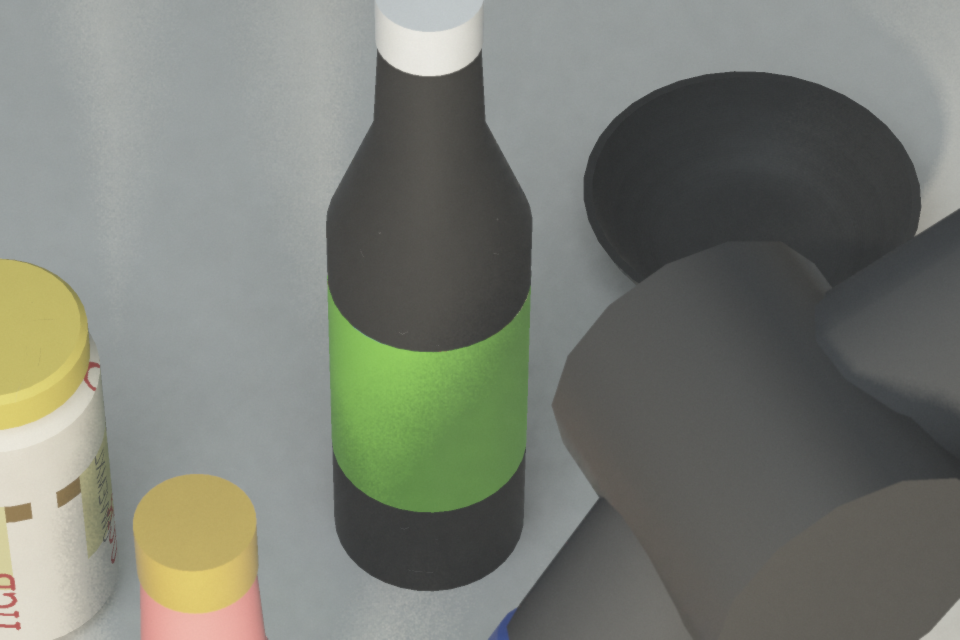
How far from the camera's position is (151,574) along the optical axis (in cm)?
97.3

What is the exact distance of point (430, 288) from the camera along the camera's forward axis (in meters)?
1.144

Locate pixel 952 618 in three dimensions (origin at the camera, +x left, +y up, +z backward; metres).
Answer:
(-0.146, -0.093, -1.245)

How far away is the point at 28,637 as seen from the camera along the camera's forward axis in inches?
48.21

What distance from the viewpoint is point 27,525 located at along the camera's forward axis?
118.4cm

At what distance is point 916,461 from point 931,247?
55 millimetres

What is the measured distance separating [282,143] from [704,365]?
1.647ft

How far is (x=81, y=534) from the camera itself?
3.944ft

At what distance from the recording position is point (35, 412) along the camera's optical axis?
1.152m

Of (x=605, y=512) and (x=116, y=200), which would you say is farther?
(x=116, y=200)

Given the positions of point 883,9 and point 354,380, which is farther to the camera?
point 883,9

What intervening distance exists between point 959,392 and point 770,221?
18.15 inches

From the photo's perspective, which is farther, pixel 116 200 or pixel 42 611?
pixel 116 200

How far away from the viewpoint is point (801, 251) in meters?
1.339

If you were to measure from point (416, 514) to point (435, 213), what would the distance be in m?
0.126

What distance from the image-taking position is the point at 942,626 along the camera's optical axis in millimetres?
1243

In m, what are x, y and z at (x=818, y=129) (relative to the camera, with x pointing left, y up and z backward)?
(-0.114, 0.064, -1.354)

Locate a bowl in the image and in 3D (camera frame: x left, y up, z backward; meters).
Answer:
[749, 175], at (-0.091, 0.049, -1.360)
